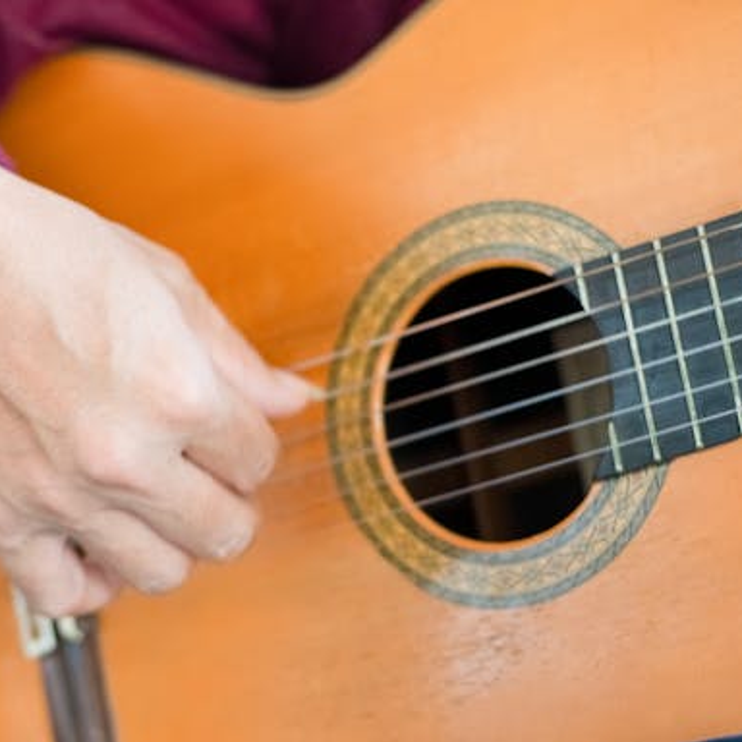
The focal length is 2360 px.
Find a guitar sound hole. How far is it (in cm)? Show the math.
Position in the image: (497, 406)
Edge pixels: (484, 540), (511, 267)
Apparent size = sqrt((511 - 484)**2 + (540 - 267)**2) = 274 px
Actual size ~ 8.5 cm
Distance = focal length * actual size / apparent size = 2360 * 8.5 / 274 = 73.2 cm
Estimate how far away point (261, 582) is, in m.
0.74
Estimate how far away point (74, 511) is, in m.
0.69
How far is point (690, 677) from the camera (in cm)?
65.3
